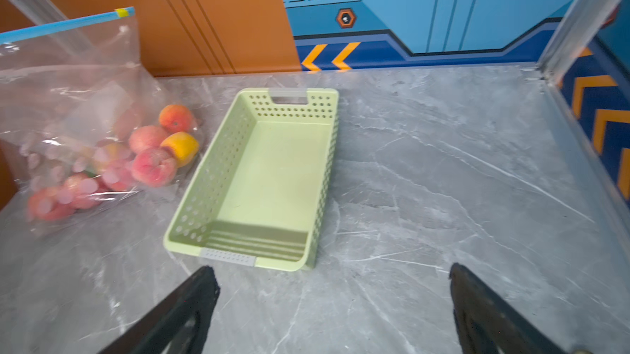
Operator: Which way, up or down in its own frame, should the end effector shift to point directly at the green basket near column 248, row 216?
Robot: down
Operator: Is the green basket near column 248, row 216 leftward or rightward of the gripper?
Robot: left
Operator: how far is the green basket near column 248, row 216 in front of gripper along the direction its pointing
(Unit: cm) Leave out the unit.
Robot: 25.6
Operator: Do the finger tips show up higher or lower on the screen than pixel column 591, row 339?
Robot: higher
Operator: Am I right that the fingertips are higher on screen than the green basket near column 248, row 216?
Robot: no
